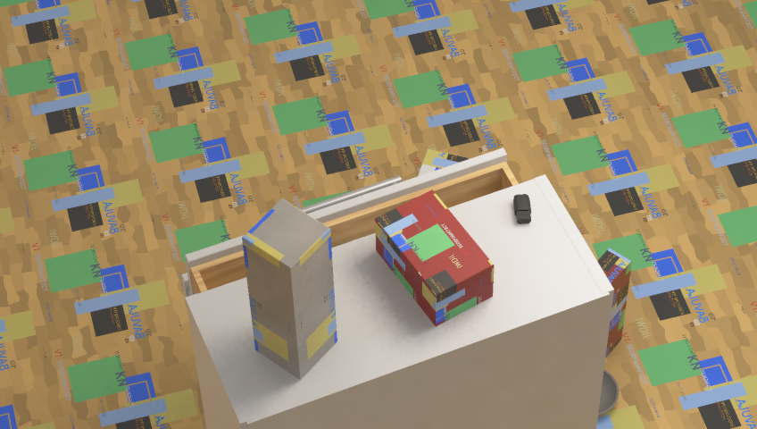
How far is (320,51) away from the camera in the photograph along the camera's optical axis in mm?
3220

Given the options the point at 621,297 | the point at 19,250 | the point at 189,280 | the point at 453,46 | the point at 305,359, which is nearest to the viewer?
the point at 305,359

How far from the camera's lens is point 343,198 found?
2.501m

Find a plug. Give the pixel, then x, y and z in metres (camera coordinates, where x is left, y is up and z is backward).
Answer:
(522,208), at (-0.172, 0.007, -2.409)

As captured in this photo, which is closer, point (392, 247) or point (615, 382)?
point (392, 247)

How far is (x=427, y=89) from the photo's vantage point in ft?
10.388

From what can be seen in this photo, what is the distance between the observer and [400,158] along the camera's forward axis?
3082 mm

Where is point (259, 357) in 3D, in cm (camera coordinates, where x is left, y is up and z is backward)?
(13.6, -16.4, -230.1)

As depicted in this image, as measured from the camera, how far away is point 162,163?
308.6cm

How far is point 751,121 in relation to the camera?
3.115 meters

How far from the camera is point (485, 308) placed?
233.7cm

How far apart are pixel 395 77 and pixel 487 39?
16.7 centimetres

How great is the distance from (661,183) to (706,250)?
0.452 feet

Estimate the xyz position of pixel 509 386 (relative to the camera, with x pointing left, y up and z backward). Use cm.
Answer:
(-15.7, -20.6, -241.6)

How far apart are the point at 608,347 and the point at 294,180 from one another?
557 mm

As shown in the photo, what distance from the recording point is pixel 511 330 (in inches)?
91.37

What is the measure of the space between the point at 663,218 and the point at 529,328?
725 mm

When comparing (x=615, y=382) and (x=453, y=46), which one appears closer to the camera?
(x=615, y=382)
